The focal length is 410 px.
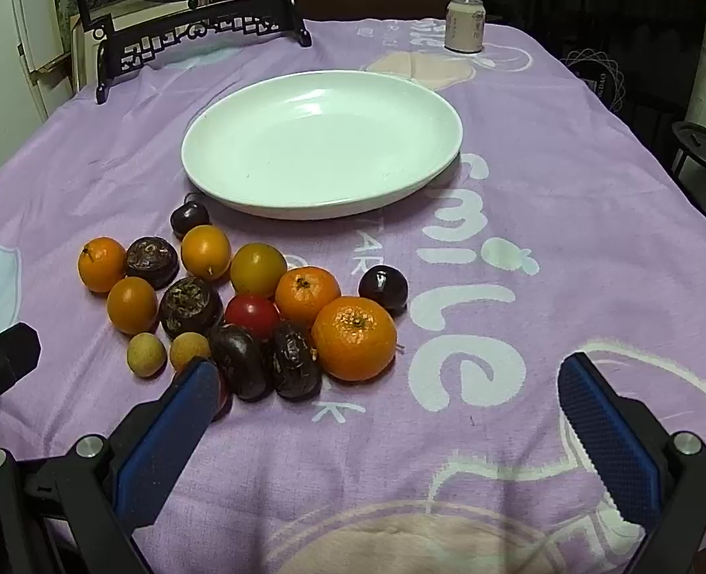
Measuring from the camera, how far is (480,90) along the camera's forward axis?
456mm

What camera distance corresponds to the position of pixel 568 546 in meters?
0.145

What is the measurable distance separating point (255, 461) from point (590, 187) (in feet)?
1.131

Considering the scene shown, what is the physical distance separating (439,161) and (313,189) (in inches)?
4.18

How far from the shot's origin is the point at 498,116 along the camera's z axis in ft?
1.339

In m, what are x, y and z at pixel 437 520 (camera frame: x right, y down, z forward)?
(0.036, 0.109, 0.164)

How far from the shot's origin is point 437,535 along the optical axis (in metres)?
0.159

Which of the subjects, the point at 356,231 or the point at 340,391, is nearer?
the point at 340,391

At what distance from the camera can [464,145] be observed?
0.371 metres

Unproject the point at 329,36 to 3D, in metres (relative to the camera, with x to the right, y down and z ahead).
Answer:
(-0.052, -0.456, 0.648)

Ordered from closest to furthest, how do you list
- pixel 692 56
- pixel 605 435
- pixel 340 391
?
pixel 605 435, pixel 340 391, pixel 692 56

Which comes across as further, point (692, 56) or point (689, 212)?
point (692, 56)

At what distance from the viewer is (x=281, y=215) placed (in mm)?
282

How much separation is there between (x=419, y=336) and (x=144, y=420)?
7.15 inches

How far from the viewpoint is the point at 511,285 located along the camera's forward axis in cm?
25.7

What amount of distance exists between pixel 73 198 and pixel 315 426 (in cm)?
35.3

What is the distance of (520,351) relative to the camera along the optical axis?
0.226 meters

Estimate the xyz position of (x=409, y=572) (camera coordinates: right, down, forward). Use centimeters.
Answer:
(2.2, 12.9, 14.9)

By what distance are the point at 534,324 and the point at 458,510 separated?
12.6 cm

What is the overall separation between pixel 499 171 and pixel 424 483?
27.7cm

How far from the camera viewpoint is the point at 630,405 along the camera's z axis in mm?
76

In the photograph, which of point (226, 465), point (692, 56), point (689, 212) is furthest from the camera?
point (692, 56)

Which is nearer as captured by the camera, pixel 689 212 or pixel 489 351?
pixel 489 351
